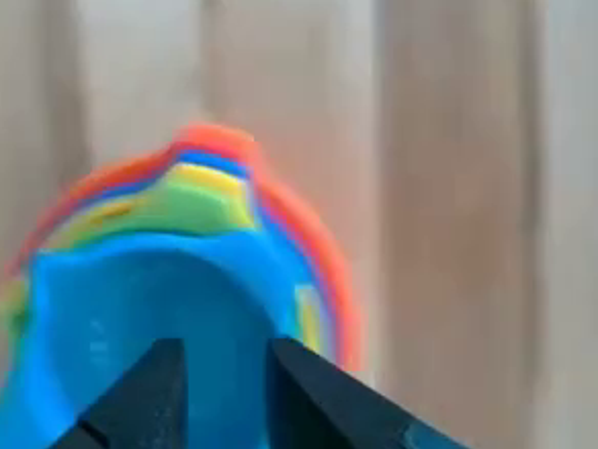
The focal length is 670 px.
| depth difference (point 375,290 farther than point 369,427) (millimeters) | 133 |
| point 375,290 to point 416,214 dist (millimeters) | 25 |
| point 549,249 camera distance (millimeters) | 205 |
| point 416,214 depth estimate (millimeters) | 205 |
